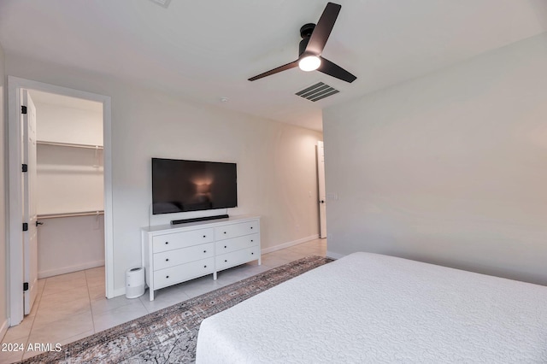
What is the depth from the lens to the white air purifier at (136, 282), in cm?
272.3
